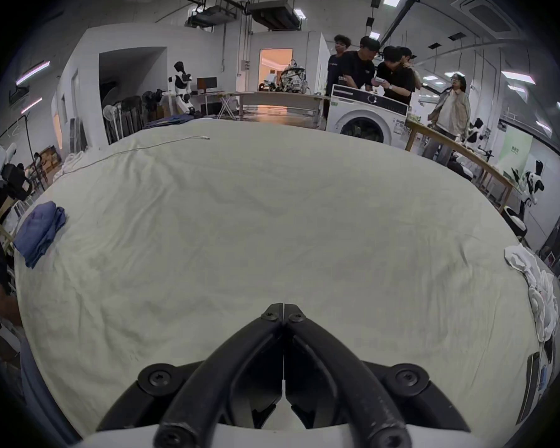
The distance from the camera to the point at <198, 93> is 3974 mm.
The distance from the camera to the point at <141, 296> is 149 mm.
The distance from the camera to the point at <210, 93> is 4036 mm.
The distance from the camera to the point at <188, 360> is 114 mm.
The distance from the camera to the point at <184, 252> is 200 mm.
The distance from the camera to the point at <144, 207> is 254 mm.
